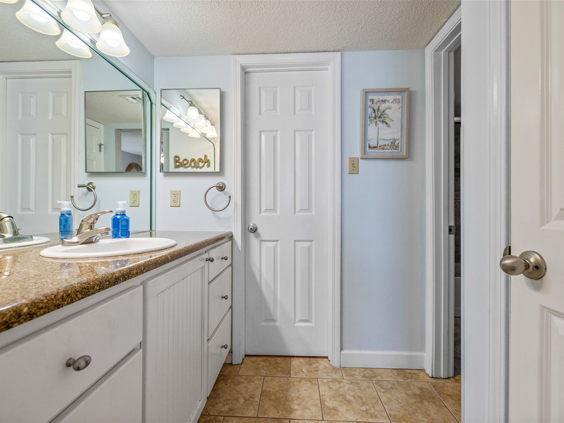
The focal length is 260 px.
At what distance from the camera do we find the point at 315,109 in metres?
1.76

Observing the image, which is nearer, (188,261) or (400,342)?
(188,261)

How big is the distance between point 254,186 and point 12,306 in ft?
4.81

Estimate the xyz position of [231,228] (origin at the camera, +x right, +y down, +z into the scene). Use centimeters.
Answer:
(-34, 11, 176)

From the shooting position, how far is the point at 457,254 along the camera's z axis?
8.45 feet

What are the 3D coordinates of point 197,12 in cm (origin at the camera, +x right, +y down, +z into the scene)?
(-45, -106, 138)

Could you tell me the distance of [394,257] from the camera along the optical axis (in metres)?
1.68

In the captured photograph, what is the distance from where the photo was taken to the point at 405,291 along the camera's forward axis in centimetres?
168

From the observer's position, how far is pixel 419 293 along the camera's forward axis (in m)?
1.67

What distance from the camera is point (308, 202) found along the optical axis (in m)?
1.77

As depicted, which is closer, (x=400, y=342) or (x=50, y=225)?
(x=50, y=225)

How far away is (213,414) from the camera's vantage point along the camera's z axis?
4.19ft

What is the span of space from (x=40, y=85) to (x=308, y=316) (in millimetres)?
1804

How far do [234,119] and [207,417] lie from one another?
5.53 ft

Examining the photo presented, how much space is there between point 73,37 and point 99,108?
302mm

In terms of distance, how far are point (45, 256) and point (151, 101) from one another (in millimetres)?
1364

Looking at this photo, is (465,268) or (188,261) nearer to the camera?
(465,268)

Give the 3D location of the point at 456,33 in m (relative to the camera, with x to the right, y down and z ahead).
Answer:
(0.95, -0.96, 1.39)

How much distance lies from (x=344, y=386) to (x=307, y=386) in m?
0.21

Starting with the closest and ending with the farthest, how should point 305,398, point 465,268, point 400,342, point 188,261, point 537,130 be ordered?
point 537,130 < point 465,268 < point 188,261 < point 305,398 < point 400,342

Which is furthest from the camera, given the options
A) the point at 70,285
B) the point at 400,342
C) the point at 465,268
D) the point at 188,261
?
the point at 400,342

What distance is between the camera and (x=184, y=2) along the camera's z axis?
132 cm

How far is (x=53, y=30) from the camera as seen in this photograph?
3.45 feet
